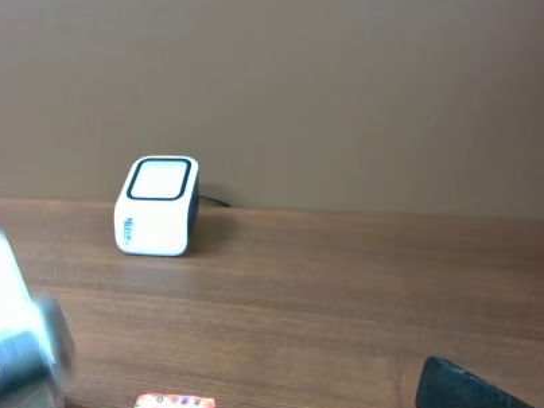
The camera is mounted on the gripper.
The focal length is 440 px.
The spot at pixel (216,342) nearer to the lens than the spot at pixel (291,251)?
Answer:
yes
Estimate how far the spot at pixel (226,321) lies from the spot at pixel (501,167) in the physical scene. Answer in a sentence.
Answer:
The Euclidean distance from the spot at pixel (501,167) to the spot at pixel (226,321) measures 41.1cm.
How far apart are the spot at pixel (295,152) and the spot at pixel (291,251) in real space, point to point? Answer in a sentence.
Answer:
Measured point to point, the spot at pixel (295,152) and the spot at pixel (291,251) are 14.8cm apart.
Hey, which is nearer the camera, the spot at pixel (295,152) or the spot at pixel (319,344)? Answer in a sentence.
Answer:
Checking the spot at pixel (295,152) against the spot at pixel (319,344), the one with less depth is the spot at pixel (319,344).
what is distance of the spot at pixel (249,248) to the camera
Answer in a sentence.
Answer:
The depth of the spot at pixel (249,248) is 53.0cm.
